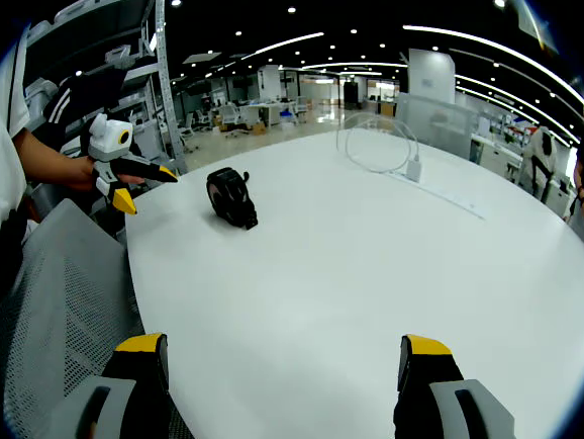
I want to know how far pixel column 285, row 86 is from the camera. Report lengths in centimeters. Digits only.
511.3
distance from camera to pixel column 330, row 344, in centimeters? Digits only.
17.3
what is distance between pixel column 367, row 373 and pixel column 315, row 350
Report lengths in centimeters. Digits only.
5.4
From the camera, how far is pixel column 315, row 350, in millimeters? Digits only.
169
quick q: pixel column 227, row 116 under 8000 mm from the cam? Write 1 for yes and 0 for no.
1
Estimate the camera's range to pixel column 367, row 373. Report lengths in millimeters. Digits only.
144
